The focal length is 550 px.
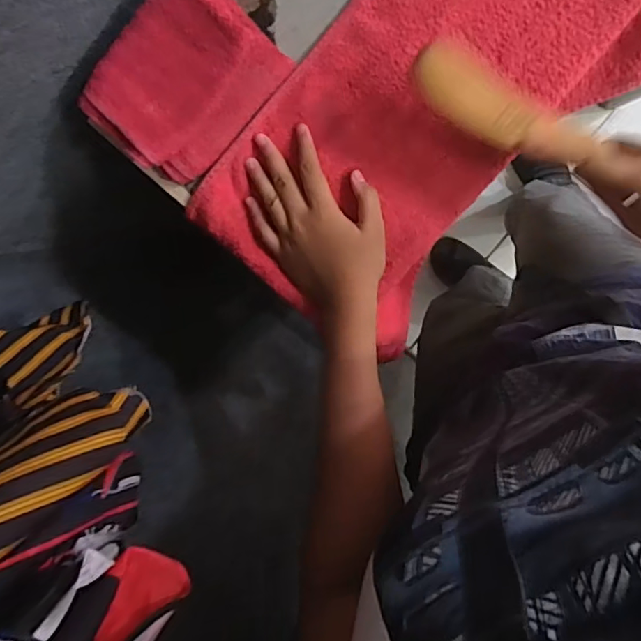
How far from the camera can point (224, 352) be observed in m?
0.84

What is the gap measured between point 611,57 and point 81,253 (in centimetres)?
63.0

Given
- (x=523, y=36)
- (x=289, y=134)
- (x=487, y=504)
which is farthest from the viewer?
(x=289, y=134)

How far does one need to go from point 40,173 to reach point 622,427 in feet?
1.81

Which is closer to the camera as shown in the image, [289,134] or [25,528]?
[25,528]

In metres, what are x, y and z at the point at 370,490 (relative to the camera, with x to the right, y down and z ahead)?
(0.042, 0.125, 0.431)

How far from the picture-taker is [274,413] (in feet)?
2.53

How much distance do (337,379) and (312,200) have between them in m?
0.15

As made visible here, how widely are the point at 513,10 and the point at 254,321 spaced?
64.1cm

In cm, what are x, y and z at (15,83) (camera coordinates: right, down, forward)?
(-24.2, -19.5, 45.2)

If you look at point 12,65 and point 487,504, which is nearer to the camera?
point 487,504

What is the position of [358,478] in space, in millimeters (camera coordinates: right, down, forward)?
(33, 116, 431)

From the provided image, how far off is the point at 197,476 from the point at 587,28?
0.56 meters

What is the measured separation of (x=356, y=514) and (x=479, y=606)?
0.667ft

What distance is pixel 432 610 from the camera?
0.24 meters

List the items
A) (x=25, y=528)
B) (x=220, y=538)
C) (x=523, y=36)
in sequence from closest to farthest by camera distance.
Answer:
(x=25, y=528) → (x=523, y=36) → (x=220, y=538)

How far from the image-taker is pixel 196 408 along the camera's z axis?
27.94 inches

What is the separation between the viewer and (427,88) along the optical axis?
368mm

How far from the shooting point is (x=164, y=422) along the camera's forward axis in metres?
0.64

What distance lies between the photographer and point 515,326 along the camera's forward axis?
474mm

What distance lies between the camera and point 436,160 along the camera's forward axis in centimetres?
43.6

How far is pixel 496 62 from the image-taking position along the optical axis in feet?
1.33
